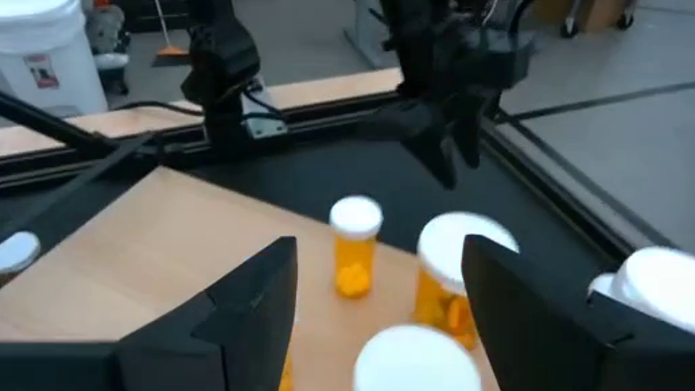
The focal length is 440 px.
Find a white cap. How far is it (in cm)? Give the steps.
Position in the image: (418, 379)
Endpoints: (354, 371), (477, 371)
Size in the image = 477 - 354 = 123 px
Actual size ≈ 4.4 cm
Depth = focal length × actual size / size in the image = 440 × 4.4 / 123 = 15.7 cm
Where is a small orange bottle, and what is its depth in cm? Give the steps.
Position in the image: (354, 213)
Endpoints: (334, 246), (375, 246)
Size in the image = 375 - 334 = 41 px
Actual size ≈ 2.2 cm
Depth = focal length × actual size / size in the image = 440 × 2.2 / 41 = 23.6 cm
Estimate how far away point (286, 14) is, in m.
3.556
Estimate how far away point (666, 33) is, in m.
3.332
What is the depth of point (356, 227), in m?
0.221
